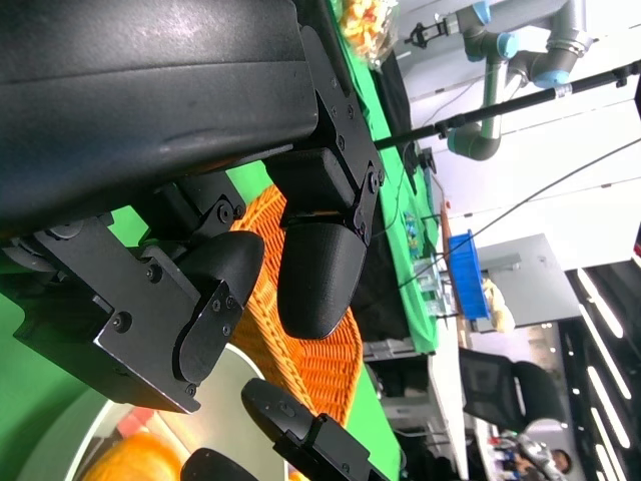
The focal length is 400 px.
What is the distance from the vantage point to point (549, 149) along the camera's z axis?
1.99 metres

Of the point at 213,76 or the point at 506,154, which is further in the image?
the point at 506,154

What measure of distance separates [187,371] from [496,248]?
179.0 cm

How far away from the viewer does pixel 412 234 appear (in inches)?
45.46

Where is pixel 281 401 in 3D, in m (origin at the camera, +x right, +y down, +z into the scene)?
(-0.025, 0.088, 0.216)

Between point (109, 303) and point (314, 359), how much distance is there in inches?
20.56

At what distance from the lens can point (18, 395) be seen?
245 millimetres

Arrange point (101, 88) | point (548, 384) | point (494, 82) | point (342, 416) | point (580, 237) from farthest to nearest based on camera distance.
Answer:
point (580, 237) > point (548, 384) > point (494, 82) > point (342, 416) > point (101, 88)

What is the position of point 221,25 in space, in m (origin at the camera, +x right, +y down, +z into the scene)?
(-0.019, -0.039, 0.070)

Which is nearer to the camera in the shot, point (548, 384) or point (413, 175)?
point (413, 175)

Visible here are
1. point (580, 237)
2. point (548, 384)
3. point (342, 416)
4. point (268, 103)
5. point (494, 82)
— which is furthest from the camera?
point (580, 237)

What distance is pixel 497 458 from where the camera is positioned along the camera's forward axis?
8.685ft

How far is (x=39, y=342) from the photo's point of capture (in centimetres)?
8.0

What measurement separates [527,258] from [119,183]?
1782 mm

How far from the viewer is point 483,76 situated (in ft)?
5.82

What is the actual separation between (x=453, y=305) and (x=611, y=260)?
1624 mm

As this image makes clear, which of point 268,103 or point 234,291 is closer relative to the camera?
point 268,103

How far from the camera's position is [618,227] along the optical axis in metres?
2.12

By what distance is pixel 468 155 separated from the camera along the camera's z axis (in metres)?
1.55

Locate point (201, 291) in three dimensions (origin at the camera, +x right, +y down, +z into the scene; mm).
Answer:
(-32, 13, 100)

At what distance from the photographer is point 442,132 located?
83.9 cm

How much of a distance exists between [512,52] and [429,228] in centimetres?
66.1

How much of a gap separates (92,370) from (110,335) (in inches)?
0.60
